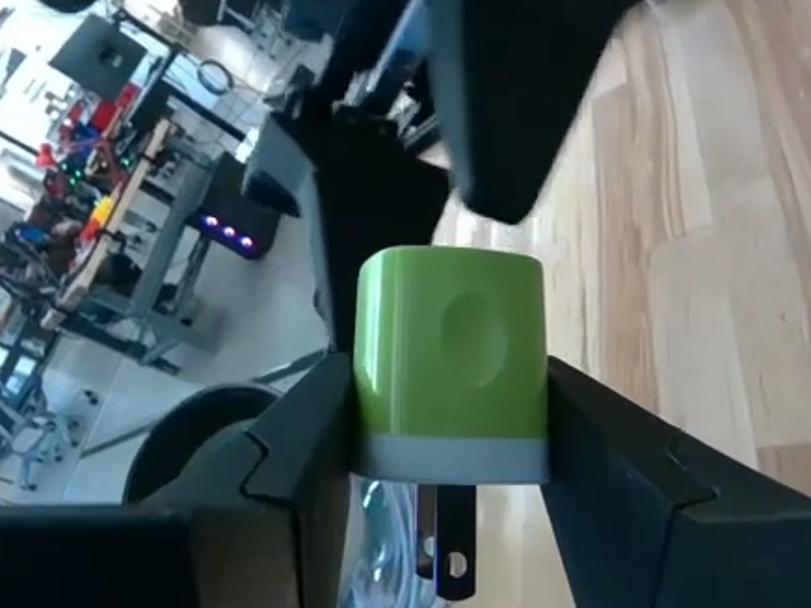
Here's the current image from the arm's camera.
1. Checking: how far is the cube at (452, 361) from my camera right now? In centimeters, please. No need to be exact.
9 cm
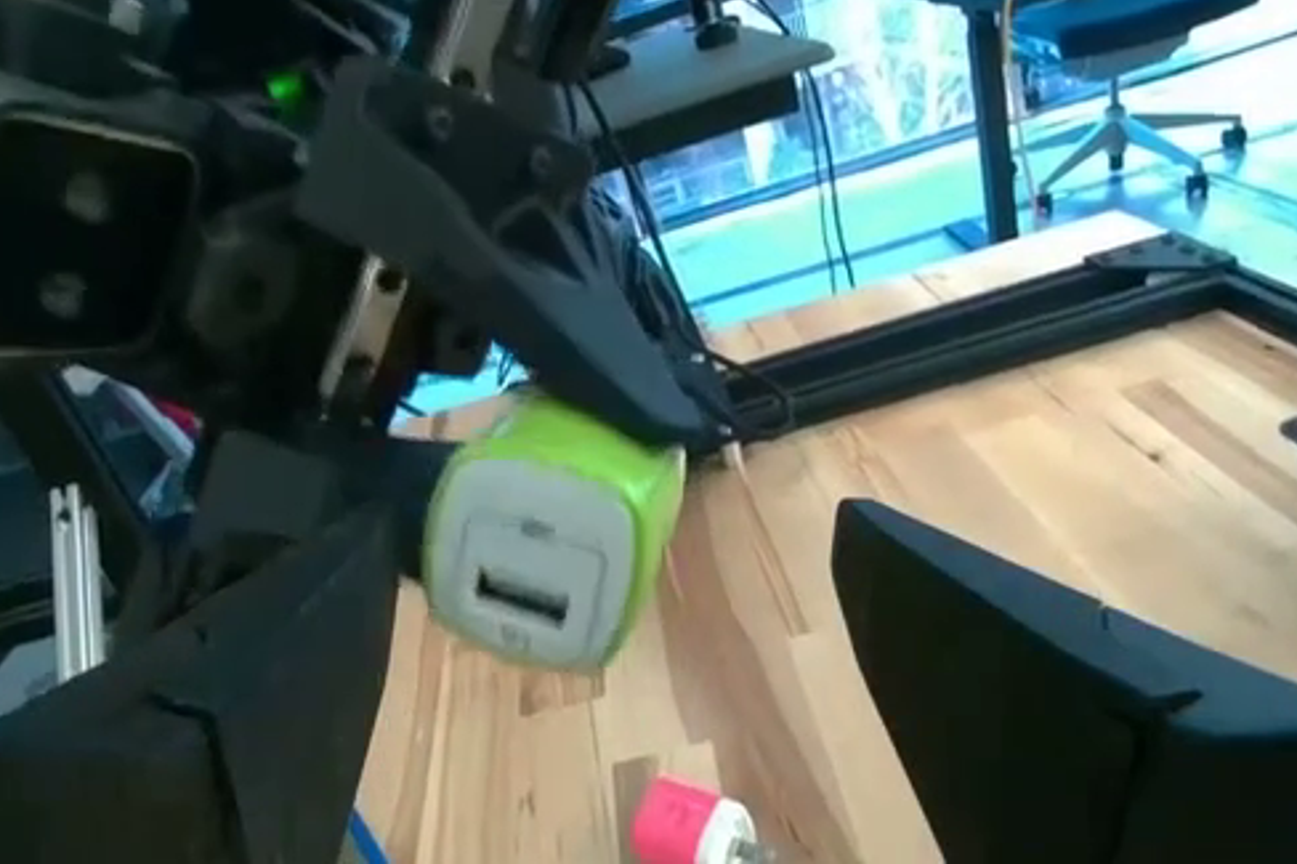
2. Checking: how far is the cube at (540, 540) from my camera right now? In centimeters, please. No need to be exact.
11 cm
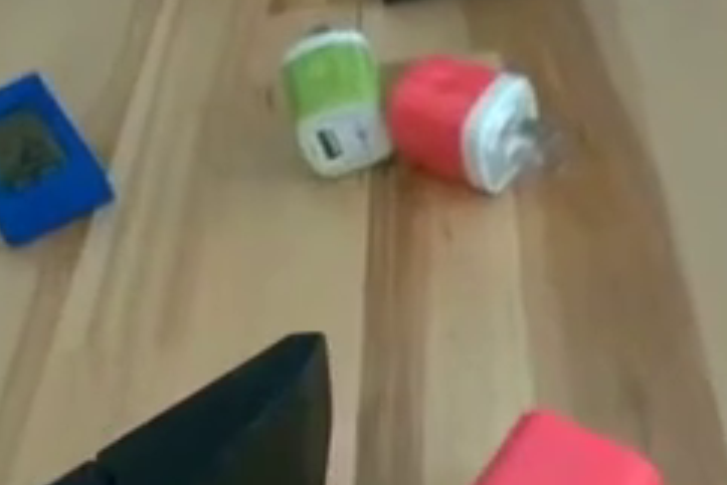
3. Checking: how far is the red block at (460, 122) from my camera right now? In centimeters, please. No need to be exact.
27 cm
